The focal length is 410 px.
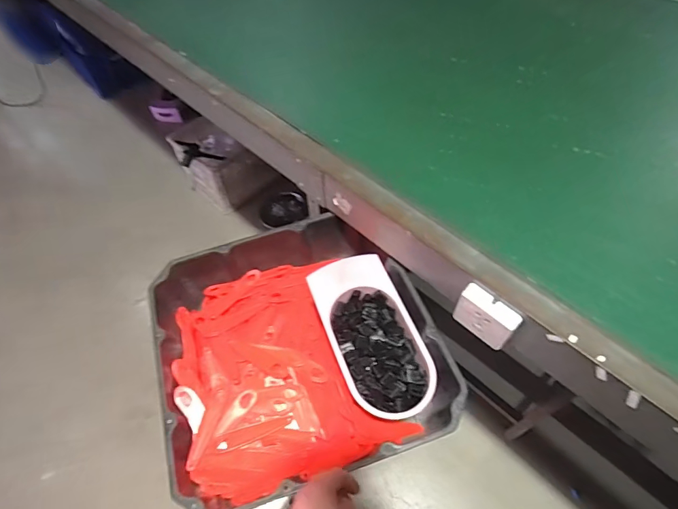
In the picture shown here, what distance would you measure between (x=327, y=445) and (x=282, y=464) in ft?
0.229

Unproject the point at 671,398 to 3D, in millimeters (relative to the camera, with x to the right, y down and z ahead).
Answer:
(390, 169, 481)

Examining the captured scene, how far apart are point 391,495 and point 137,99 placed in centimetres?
200.4

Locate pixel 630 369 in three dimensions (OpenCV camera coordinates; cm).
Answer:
(35.6, 14.1, 50.0)

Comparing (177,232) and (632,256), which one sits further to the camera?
(177,232)

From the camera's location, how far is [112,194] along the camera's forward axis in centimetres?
147.8

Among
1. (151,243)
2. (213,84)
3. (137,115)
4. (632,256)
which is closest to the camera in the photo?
(632,256)

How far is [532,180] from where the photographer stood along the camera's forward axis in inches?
26.92

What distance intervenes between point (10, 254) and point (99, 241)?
10.47 inches

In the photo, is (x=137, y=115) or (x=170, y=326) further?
(x=137, y=115)

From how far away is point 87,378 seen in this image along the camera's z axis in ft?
3.951

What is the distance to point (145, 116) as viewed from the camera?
1.951 metres

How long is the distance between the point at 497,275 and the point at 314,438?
0.363 meters

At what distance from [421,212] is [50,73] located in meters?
2.058

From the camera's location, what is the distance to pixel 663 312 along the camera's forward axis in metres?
0.552

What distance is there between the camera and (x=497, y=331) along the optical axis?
57.4cm

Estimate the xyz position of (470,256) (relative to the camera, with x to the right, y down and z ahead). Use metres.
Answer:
(0.193, 0.002, 0.600)

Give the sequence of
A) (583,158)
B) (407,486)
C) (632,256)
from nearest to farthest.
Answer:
(632,256) < (583,158) < (407,486)

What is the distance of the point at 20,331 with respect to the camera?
4.092 feet

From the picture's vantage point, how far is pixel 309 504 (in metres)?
0.426

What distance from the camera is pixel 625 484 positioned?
103.8 cm

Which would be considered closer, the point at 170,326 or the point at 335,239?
the point at 170,326

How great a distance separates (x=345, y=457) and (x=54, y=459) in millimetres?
972
